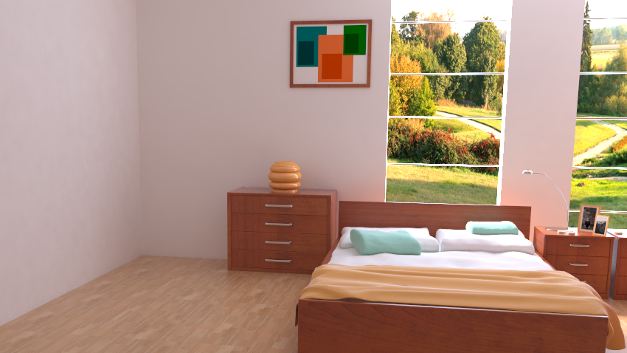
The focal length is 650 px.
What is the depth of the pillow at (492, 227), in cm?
469.2
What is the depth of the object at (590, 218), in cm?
449.2
